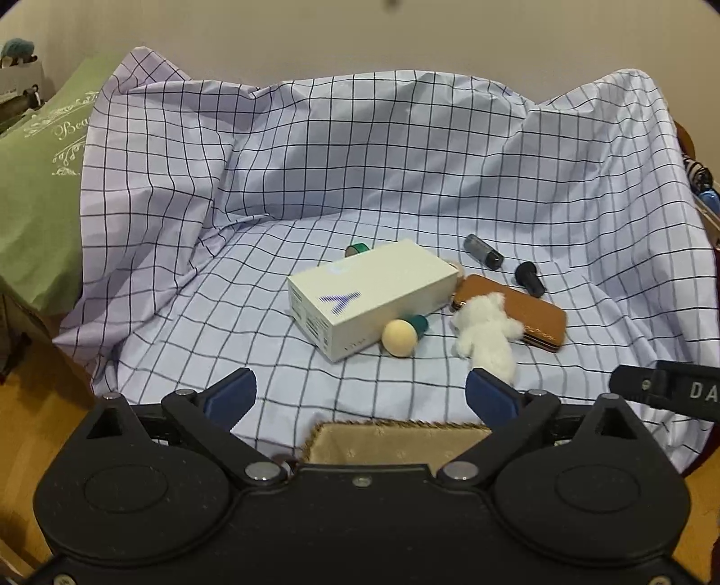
> What's the difference between how far point (353, 307) is and how far point (304, 530) is from the camera? Roughly is fine.
By about 28 cm.
> What's the range from the camera to the small white plush toy? Roughly is fine.
Close to 33 cm.
> Which is the more distant of point (202, 94) and point (411, 580)?
Point (202, 94), by depth.
> Find a white box. Give the pixel, then the depth in centimetres.
(369, 297), 34 cm
